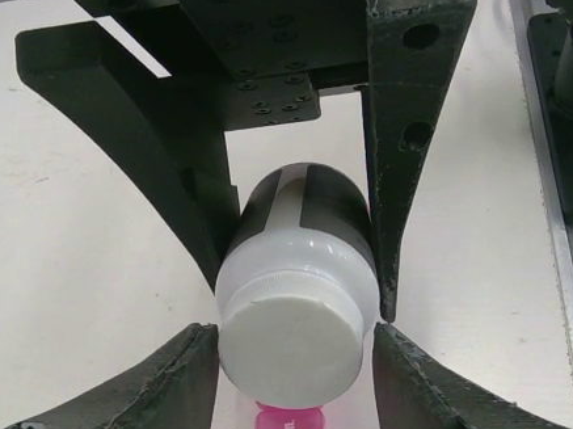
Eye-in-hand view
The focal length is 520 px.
**Please work out how wide the round white cap is.
1) 37 millimetres 2) 9 millimetres 3) 23 millimetres 4) 15 millimetres**
1

**Please work out how wide the bottle is.
1) 87 millimetres 2) 48 millimetres**
2

